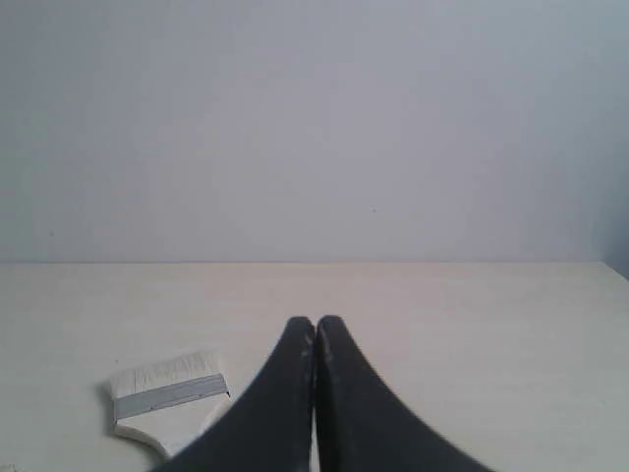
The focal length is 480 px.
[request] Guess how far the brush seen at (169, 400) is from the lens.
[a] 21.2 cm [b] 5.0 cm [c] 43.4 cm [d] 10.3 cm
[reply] c
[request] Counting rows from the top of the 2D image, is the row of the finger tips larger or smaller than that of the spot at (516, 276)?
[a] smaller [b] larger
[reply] b
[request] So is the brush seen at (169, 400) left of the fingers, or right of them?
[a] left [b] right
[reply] a
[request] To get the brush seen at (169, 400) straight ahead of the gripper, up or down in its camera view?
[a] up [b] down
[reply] b
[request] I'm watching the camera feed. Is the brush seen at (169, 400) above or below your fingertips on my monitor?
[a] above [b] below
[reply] b
